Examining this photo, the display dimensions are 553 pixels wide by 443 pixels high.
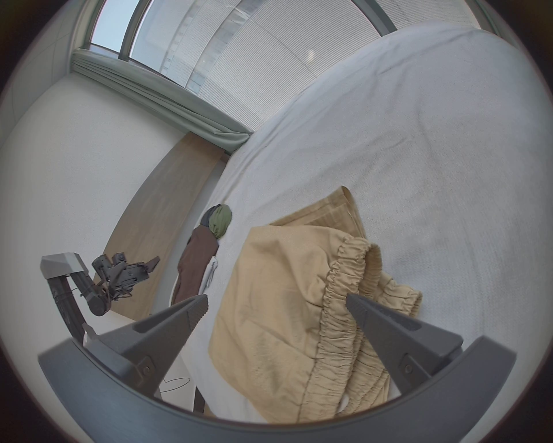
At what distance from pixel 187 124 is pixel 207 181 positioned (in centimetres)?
52.4

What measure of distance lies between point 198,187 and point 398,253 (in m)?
1.228

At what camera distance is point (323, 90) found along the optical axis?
458mm

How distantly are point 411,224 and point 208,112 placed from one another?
1.395 m

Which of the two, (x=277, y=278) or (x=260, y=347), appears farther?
(x=277, y=278)

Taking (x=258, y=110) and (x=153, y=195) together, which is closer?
(x=153, y=195)

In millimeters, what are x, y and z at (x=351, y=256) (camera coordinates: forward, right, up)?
(105, 58, -26)

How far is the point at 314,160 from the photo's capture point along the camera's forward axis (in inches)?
10.68

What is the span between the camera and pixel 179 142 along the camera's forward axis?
40.63 inches

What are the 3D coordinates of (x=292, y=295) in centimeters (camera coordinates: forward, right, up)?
(14.7, 1.8, -7.7)

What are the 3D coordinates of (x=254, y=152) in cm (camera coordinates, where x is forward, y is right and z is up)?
(66.4, -10.1, 32.6)

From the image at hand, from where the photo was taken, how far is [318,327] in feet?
0.362

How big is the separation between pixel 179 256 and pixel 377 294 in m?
1.037

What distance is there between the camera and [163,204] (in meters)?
0.857

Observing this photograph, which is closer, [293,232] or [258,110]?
[293,232]

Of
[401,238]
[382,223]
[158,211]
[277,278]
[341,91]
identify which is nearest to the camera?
[401,238]

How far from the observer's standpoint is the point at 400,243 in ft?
0.358

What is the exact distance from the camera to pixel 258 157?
58.6cm

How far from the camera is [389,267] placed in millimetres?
109

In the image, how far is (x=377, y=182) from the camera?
152 mm

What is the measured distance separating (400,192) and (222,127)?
1338mm

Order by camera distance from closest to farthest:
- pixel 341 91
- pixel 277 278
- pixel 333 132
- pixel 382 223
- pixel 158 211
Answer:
pixel 382 223 < pixel 277 278 < pixel 333 132 < pixel 341 91 < pixel 158 211

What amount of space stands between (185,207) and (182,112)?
0.781 m
